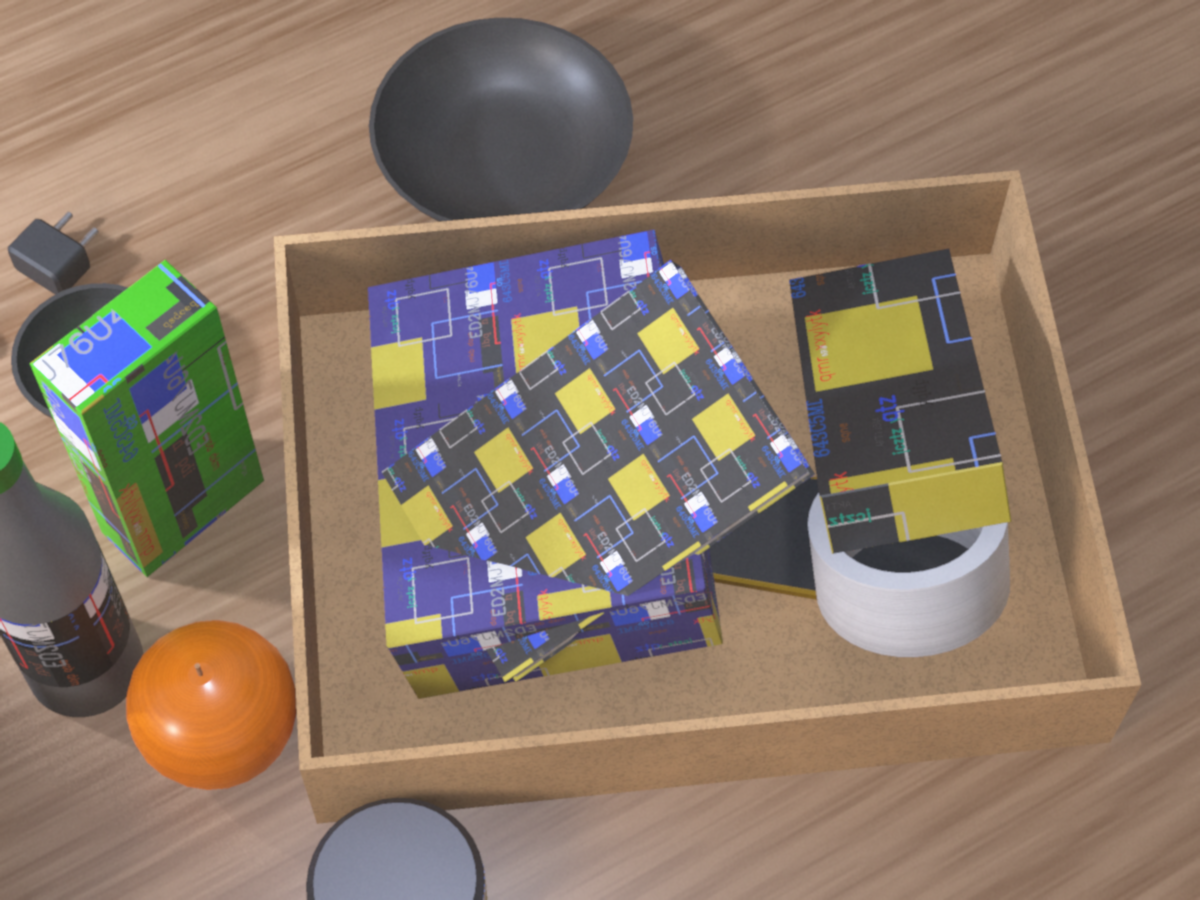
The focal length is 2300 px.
Q1. What depth would a depth sensor at the camera report for the box near (152, 416)? Round it.
A1. 110 centimeters

Q2. The charger near (51, 254) closer than the book near (605, 456)? Yes or no?
A2. no

Q3. How far from the camera would you say the surface at (526, 830) is? Round it.
A3. 114 centimeters

Q4. From the camera, how far is the surface at (895, 216)? Round it.
A4. 125 centimeters

Q5. Find the depth of the surface at (958, 314). Round it.
A5. 119 centimeters

Q6. Tell me if the surface at (692, 637) is beyond 50 centimeters from the camera. Yes or no?
A6. yes

Q7. Report the depth value at the surface at (644, 684). Round it.
A7. 117 centimeters

Q8. If you stretched a string from the book near (605, 456) straight to the charger near (51, 254), how long would it be? Round it.
A8. 37 centimeters

